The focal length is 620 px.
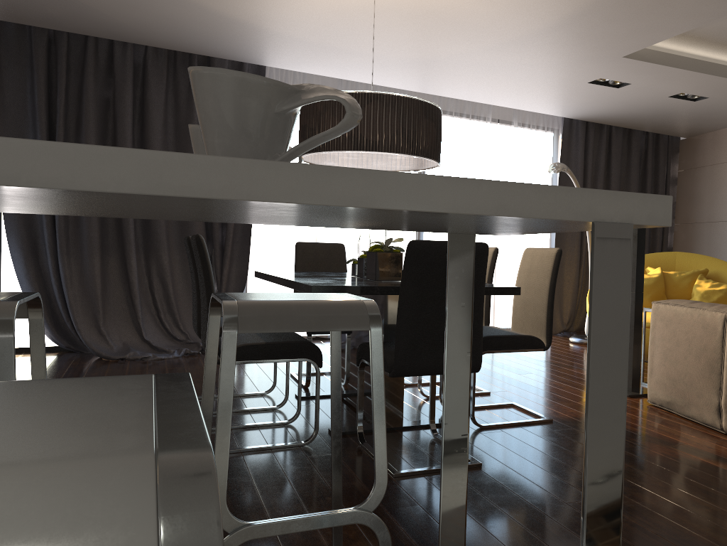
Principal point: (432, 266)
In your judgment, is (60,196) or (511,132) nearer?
(60,196)

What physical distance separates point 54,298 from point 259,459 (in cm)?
336

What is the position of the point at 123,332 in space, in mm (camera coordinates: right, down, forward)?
(-2514, 534, 5091)

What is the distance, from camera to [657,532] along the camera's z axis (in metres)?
2.10

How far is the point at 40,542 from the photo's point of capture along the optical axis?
0.94 ft

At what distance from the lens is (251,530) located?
1.28 m

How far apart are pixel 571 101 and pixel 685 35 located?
61.5 inches

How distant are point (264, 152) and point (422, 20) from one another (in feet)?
12.7

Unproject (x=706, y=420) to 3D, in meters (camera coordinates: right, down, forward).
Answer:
(1.49, 0.83, 3.39)

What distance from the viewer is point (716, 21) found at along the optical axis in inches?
182

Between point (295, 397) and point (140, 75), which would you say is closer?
point (295, 397)

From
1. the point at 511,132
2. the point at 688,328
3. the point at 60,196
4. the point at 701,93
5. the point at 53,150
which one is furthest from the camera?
the point at 511,132

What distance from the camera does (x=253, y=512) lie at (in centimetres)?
215

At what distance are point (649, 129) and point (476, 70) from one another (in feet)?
10.5

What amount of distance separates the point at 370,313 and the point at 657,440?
230 cm

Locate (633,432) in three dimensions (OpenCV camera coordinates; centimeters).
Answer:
(106, 88, 330)

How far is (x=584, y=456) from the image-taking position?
786 mm

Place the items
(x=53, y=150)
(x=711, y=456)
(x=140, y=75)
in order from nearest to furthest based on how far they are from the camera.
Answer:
(x=53, y=150) < (x=711, y=456) < (x=140, y=75)

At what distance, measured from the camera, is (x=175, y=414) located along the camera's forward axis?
420 millimetres

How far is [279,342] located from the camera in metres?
2.84

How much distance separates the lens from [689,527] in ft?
7.05

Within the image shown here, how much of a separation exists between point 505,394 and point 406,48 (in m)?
2.74

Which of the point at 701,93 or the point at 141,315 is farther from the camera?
the point at 701,93
